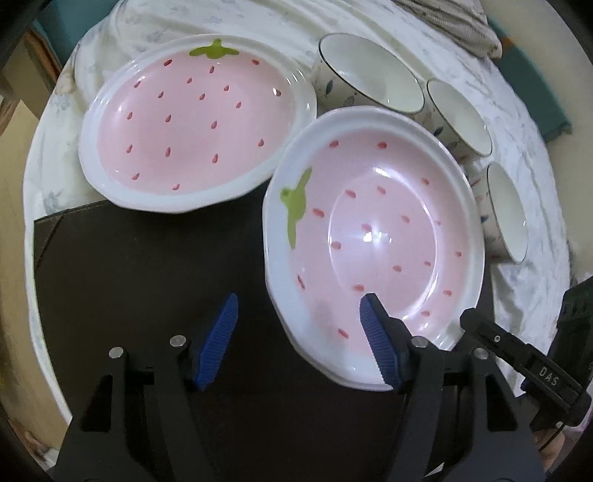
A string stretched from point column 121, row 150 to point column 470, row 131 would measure 393mm.
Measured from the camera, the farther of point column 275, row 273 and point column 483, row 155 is point column 483, row 155.
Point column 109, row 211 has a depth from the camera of 124mm.
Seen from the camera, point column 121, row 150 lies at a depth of 133mm.
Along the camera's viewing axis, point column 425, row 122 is 200mm out.
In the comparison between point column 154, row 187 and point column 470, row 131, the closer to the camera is point column 154, row 187.
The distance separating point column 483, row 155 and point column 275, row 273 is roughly 248mm.
